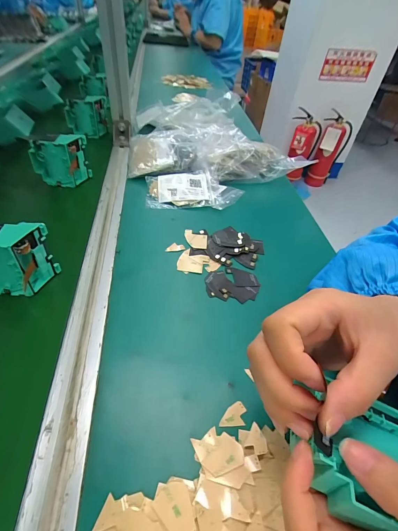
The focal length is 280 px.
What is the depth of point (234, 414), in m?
0.233
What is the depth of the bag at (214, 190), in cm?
45.4
